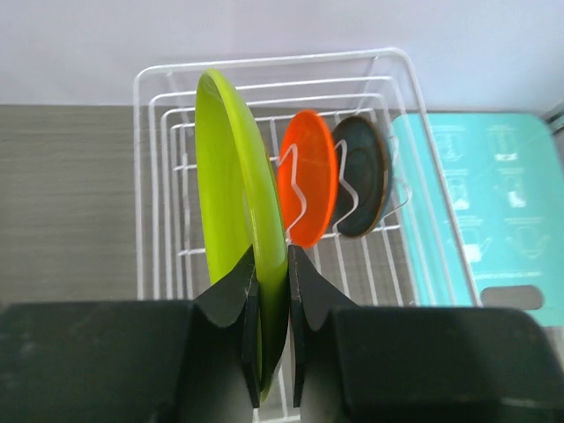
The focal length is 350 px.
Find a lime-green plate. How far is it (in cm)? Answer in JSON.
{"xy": [231, 176], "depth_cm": 20.0}
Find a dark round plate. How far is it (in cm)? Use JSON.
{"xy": [363, 176], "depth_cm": 38.0}
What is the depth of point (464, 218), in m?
0.459
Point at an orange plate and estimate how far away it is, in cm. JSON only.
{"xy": [308, 189], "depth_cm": 36.1}
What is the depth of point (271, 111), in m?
0.493
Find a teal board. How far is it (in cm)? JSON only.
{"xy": [485, 203], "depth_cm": 46.7}
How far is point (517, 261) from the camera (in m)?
0.446
